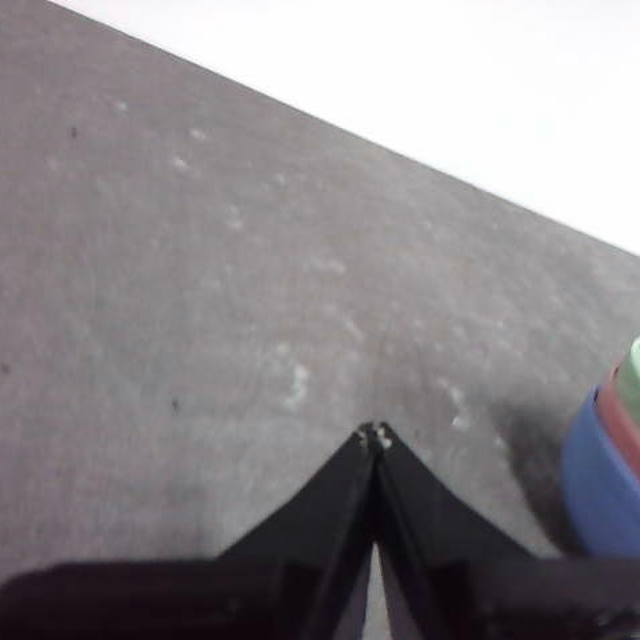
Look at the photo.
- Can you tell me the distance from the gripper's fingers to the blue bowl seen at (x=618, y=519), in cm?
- 23.2 cm
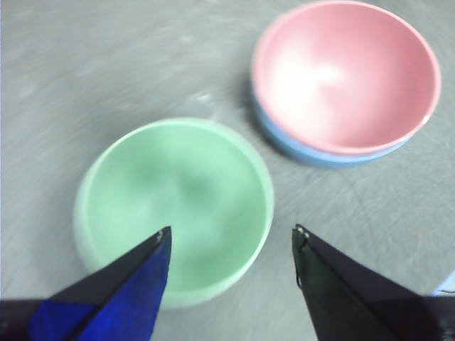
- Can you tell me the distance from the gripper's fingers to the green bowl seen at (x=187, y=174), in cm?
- 20.3 cm
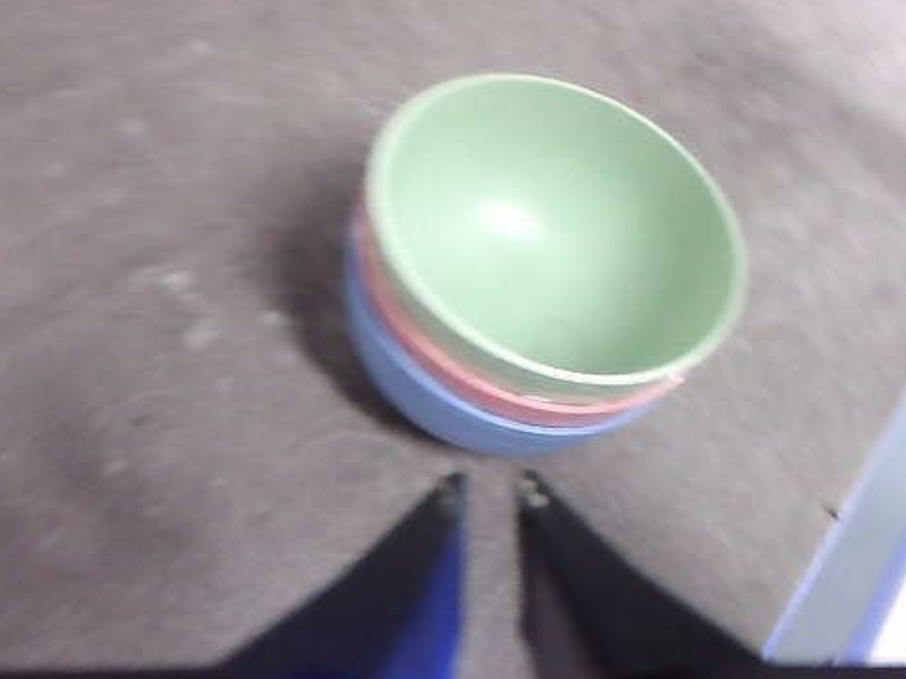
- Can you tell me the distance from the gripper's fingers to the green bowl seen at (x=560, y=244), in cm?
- 29.4 cm
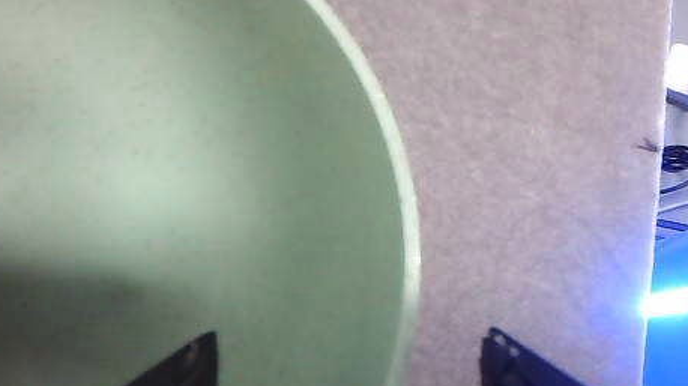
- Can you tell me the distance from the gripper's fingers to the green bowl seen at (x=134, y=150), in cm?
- 10.3 cm
